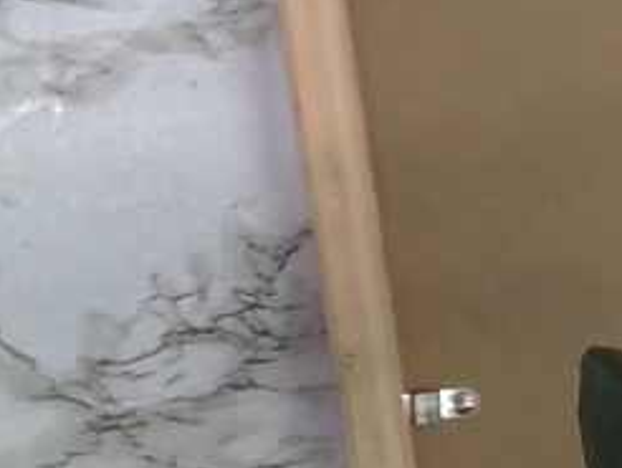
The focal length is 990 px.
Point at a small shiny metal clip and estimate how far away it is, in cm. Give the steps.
Position in the image: (446, 408)
Endpoints: (409, 409), (479, 402)
Apparent size = √((479 − 409)² + (409 − 402)²) = 70 px
True size ≈ 1.8 cm
Distance from the camera = focal length × true size ÷ apparent size = 990 × 1.8 ÷ 70 = 25.5 cm
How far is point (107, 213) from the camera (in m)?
0.243
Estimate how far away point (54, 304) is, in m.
0.244
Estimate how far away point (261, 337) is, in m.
0.248
